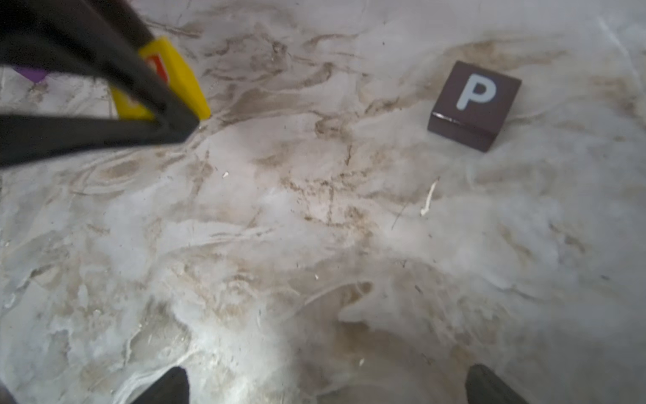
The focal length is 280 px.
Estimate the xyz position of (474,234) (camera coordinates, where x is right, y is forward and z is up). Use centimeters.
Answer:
(6.8, 12.6, -1.4)

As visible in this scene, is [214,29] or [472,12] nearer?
[472,12]

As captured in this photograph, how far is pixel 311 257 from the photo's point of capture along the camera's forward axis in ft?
0.458

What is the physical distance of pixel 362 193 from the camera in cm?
14.3

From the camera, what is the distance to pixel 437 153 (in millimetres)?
140

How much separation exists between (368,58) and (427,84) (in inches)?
1.42

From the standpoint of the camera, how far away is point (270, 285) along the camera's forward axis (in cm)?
14.0

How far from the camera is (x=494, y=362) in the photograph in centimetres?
11.1

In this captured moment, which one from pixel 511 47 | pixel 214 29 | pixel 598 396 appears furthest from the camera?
pixel 214 29

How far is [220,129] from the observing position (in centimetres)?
17.4

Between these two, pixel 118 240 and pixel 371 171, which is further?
pixel 118 240

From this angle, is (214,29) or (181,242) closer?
(181,242)

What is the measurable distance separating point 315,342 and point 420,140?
0.104 meters

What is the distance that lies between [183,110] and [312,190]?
0.219 feet

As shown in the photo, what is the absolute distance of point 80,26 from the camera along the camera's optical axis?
67 mm

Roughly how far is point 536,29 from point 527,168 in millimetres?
71

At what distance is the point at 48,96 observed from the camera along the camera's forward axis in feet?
0.707

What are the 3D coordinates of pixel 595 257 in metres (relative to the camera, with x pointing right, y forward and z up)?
(0.112, 0.114, -0.021)

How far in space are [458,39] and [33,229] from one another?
27.6 cm

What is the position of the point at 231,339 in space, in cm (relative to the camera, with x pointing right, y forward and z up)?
(-4.4, 13.7, -6.3)

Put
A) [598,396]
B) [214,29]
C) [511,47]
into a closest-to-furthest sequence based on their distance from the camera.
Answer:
1. [598,396]
2. [511,47]
3. [214,29]

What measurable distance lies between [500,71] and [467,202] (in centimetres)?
6.7

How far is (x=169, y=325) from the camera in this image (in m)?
0.146
